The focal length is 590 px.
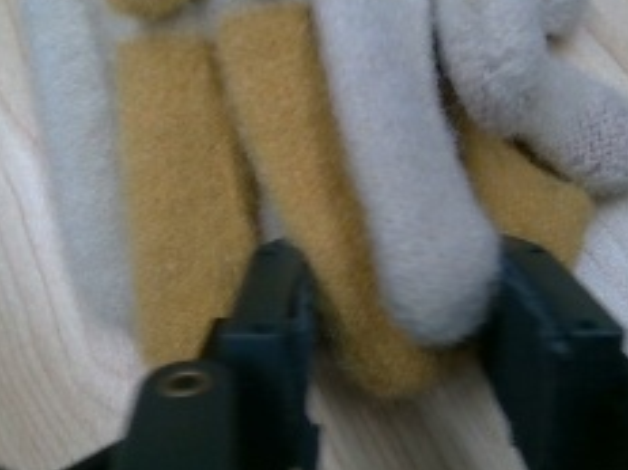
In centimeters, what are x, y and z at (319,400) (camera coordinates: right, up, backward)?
(0.1, -3.0, -10.7)

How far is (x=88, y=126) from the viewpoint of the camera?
11.2cm

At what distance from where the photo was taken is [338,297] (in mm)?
89

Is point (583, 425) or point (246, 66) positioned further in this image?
point (246, 66)

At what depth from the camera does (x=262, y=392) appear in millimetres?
70

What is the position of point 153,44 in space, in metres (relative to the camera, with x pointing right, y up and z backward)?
(-0.028, 0.034, -0.107)

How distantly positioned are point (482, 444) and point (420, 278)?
0.141ft

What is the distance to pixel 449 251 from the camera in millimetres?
77

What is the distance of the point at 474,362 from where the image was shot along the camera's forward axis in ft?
0.350

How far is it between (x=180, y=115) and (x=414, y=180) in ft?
0.150

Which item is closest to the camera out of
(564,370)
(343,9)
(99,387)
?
(564,370)

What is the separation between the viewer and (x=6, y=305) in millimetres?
119

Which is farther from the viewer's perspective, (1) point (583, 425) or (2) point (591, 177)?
(2) point (591, 177)

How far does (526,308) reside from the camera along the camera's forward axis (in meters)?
0.073

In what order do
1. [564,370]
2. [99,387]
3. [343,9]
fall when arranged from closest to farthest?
[564,370] → [343,9] → [99,387]

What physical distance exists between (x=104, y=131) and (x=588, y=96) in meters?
0.092

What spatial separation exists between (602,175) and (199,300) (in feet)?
0.256

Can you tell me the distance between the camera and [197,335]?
9.0 cm

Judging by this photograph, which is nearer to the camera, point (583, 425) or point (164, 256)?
point (583, 425)

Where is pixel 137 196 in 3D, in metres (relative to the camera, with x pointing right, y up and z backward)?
(-0.031, 0.007, -0.106)

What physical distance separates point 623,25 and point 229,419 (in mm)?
119

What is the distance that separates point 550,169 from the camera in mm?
112

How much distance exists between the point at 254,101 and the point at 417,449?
67 mm
